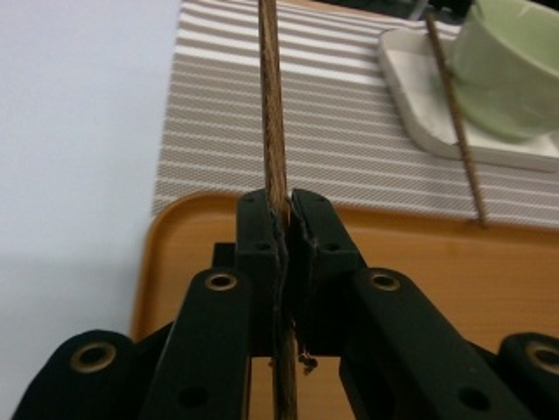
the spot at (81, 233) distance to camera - 6.8 inches
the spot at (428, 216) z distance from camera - 8.6 inches
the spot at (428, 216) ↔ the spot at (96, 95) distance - 8.1 inches
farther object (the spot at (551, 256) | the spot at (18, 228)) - the spot at (551, 256)
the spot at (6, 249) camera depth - 6.2 inches
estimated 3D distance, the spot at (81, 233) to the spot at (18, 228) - 1.1 inches
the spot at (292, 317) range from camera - 3.5 inches
